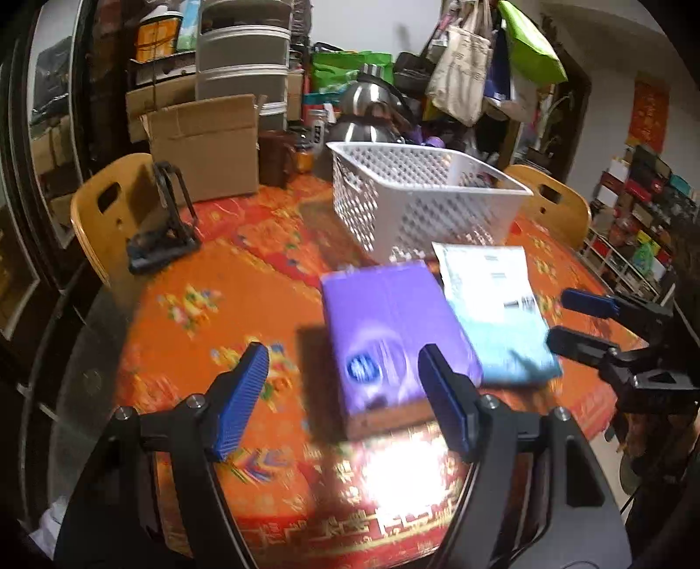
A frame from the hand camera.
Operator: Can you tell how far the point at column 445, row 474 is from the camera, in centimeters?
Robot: 16.3
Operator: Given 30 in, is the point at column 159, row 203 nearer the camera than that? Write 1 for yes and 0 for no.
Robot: 1
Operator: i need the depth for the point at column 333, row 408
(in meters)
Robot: 0.208
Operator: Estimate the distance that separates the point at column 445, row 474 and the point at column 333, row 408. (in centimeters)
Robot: 11.3
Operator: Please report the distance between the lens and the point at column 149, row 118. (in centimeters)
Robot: 31.8
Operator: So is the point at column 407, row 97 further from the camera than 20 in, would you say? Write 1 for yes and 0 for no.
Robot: 1
